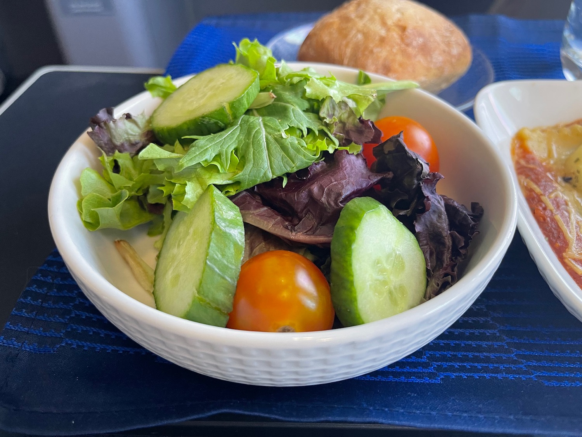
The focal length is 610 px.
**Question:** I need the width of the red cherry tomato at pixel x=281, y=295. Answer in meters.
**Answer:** 0.026 m

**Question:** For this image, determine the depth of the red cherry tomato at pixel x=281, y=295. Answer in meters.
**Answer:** 0.162 m

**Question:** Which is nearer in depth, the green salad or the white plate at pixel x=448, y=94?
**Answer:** the green salad

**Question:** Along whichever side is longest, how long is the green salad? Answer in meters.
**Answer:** 0.121 m

